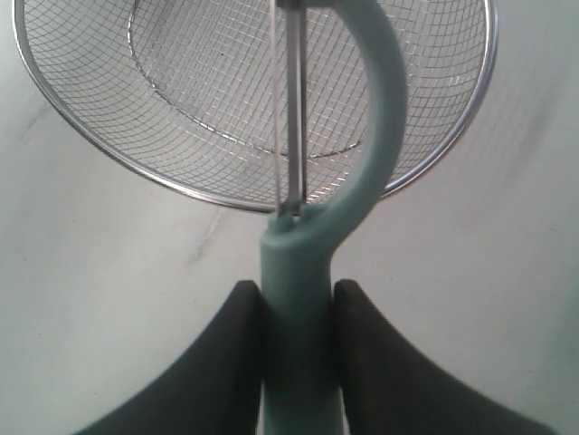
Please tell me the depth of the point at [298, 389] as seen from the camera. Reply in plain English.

The point at [298, 389] has a depth from the camera of 0.087 m.

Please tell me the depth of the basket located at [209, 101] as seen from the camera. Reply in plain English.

The basket located at [209, 101] has a depth from the camera of 0.322 m.

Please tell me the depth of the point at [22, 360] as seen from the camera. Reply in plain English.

The point at [22, 360] has a depth from the camera of 0.340 m.

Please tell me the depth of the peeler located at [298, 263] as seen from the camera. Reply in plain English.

The peeler located at [298, 263] has a depth from the camera of 0.104 m.

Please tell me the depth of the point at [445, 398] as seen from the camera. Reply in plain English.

The point at [445, 398] has a depth from the camera of 0.066 m.

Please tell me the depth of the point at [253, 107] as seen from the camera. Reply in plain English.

The point at [253, 107] has a depth from the camera of 0.313 m.

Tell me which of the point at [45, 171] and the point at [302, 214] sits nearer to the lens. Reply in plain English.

Measured from the camera, the closer of the point at [45, 171] and the point at [302, 214] is the point at [302, 214].

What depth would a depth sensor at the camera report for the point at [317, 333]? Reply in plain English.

From the lens, the point at [317, 333] is about 0.088 m away.

